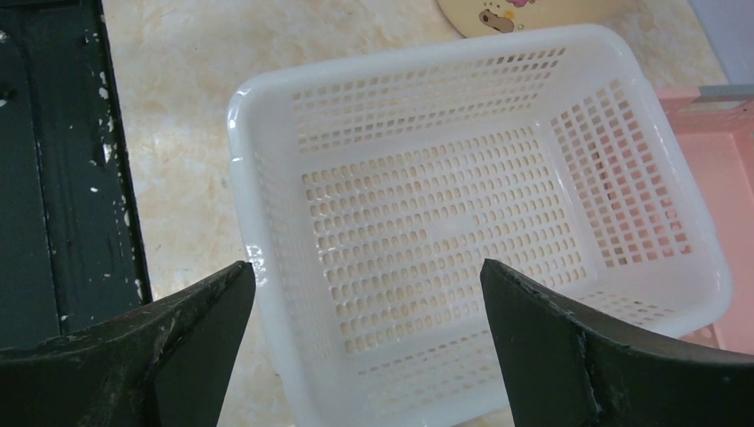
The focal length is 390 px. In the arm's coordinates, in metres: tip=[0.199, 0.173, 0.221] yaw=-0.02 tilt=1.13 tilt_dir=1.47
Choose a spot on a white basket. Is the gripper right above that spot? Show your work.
White basket: pixel (436, 157)
Where the gripper would land: (329, 296)
Offset right in the picture ≈ 0.105 m
Offset up in the picture ≈ 0.142 m
Picture right, in the arm's axes = (cos(yaw), sin(yaw)) = (cos(-0.02), sin(-0.02)) = (1.000, -0.020)
Picture up, in the arm's axes = (-sin(yaw), cos(yaw)) = (0.020, 1.000)
Move = offset right × picture right + offset up × picture up = 0.105 × (1.000, -0.020) + 0.142 × (0.020, 1.000) = (0.108, 0.140) m
Target = tip + move = (0.199, 0.173) + (0.108, 0.140) = (0.307, 0.313) m
Distance to move = √(0.108² + 0.140²) = 0.177 m
Lined up (within 0.02 m)? 0.177 ≥ 0.02, so no
